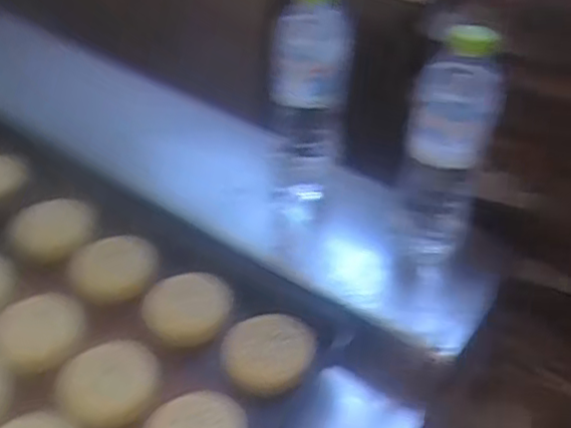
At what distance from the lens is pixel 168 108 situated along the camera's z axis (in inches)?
32.49

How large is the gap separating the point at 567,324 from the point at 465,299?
0.255 metres

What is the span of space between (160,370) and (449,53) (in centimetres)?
36.0

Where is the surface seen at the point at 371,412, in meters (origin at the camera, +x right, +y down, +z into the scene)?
(0.076, 0.175, 0.585)

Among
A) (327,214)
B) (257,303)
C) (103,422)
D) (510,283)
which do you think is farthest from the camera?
(510,283)

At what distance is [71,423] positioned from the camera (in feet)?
1.743

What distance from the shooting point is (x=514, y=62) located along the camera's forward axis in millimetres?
590

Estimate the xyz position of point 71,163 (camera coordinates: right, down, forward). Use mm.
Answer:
(-233, -55, 729)

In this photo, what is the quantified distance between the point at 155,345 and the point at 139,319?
0.031 meters

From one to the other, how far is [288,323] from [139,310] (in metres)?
0.138

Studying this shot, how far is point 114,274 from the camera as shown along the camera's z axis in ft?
2.103

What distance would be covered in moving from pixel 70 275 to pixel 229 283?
0.164m

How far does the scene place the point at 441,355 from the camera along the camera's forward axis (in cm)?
58.2

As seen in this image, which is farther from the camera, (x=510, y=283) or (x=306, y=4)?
(x=510, y=283)

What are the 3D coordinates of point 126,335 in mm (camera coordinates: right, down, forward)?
(-142, 109, 600)

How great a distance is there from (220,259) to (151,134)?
0.863 feet

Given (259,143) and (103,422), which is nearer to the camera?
(103,422)

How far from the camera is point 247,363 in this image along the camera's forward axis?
1.853 ft

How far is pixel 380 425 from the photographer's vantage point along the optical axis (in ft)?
1.896

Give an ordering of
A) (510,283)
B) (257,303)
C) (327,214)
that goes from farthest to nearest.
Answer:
1. (510,283)
2. (327,214)
3. (257,303)

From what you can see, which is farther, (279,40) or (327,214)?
(327,214)

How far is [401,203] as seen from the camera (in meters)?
0.718

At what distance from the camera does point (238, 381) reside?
1.820ft
